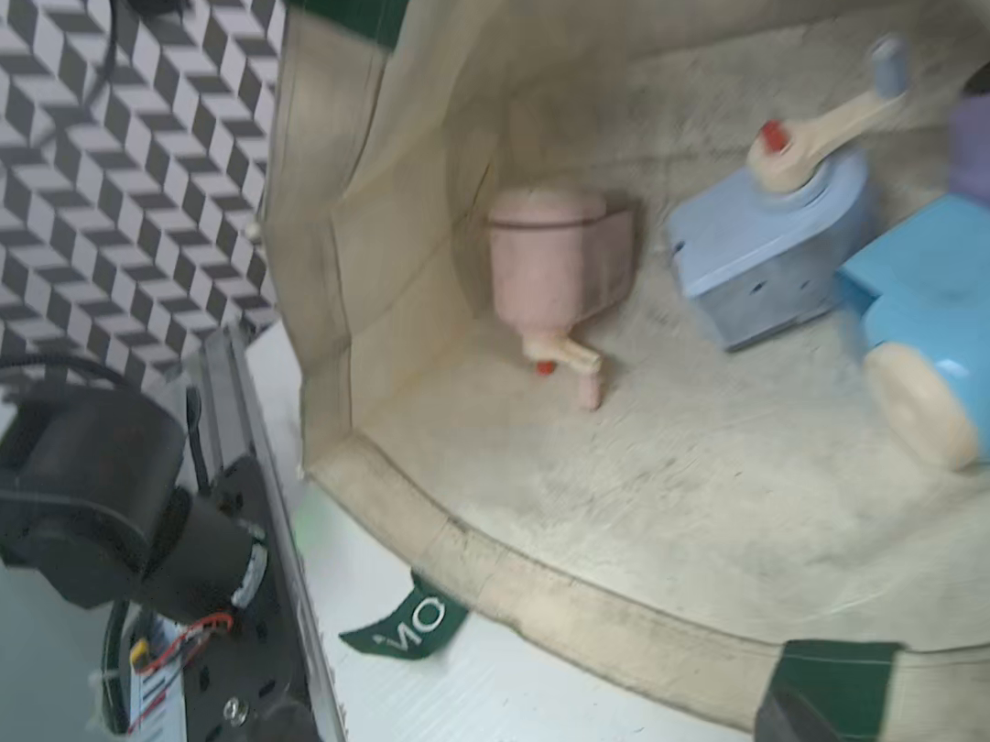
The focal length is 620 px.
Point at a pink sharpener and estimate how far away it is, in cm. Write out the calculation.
Location: (557, 259)
Edges: (490, 280), (616, 305)
Size in pixels = sqrt((616 - 490)^2 + (305 - 280)^2) = 128 px
Real size: about 7.3 cm
Distance = focal length * real size / size in pixels = 620 * 7.3 / 128 = 35.4 cm
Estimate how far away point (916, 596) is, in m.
0.192
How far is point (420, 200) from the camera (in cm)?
33.9
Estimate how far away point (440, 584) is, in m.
0.306
